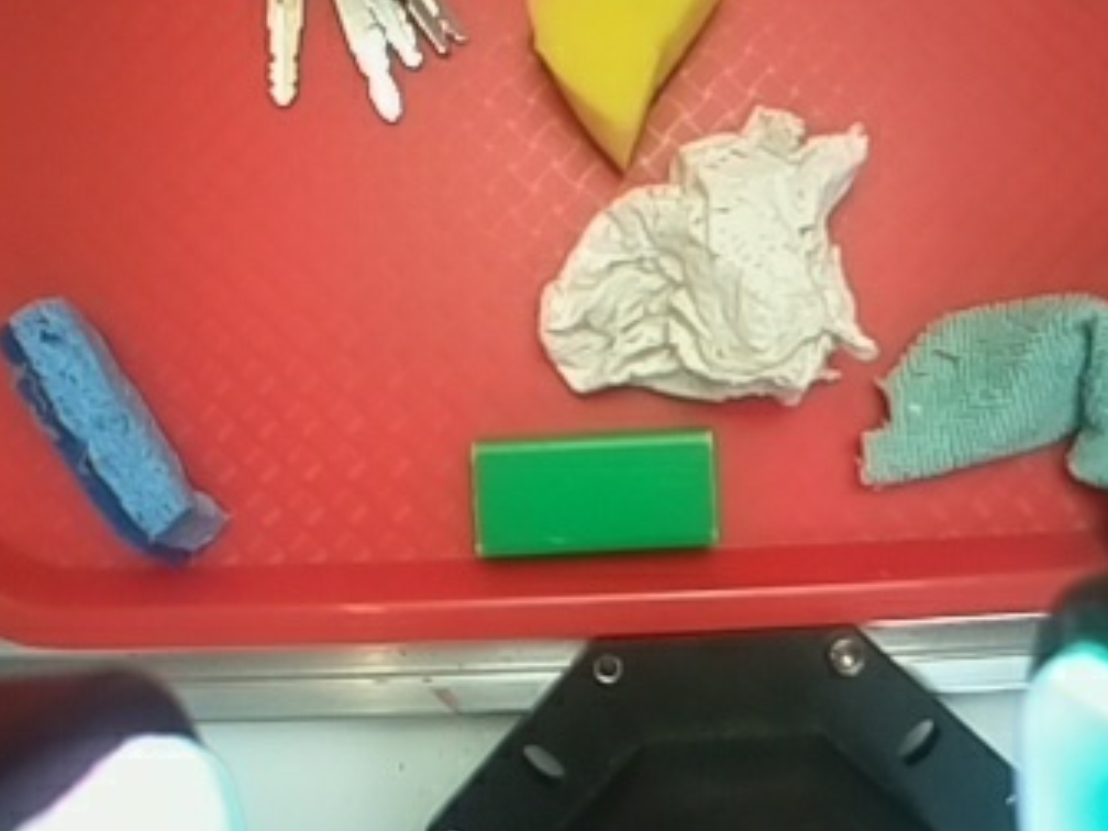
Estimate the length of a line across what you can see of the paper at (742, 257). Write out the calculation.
True span ≈ 6.8 cm
Edge pixels: (568, 257), (842, 257)
Span in the image = 842 − 568 = 274 px
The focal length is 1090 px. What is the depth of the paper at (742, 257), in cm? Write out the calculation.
Depth = focal length × true span / span in the image = 1090 × 6.8 / 274 = 27.1 cm
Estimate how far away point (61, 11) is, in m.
0.292
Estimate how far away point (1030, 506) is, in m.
0.288
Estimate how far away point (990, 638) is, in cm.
28.5
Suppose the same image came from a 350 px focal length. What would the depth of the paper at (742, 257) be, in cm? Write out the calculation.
Depth = focal length × true span / span in the image = 350 × 6.8 / 274 = 8.7 cm
